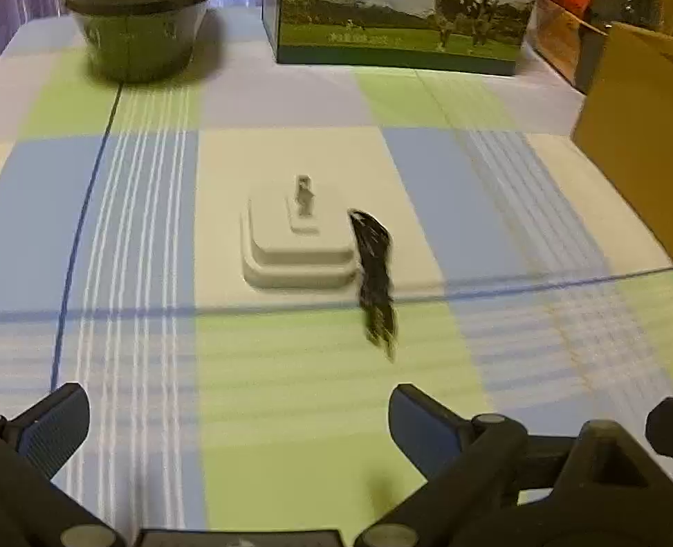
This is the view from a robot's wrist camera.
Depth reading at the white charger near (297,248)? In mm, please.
267 mm.

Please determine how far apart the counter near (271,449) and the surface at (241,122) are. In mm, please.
263 mm.

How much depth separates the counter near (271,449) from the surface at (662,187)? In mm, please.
144 mm.

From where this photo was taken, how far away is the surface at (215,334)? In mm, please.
257 mm.

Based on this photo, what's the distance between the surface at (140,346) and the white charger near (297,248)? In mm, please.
95 mm.

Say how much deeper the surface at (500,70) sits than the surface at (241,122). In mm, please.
140 mm.

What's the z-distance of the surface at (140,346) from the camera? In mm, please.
243 mm.

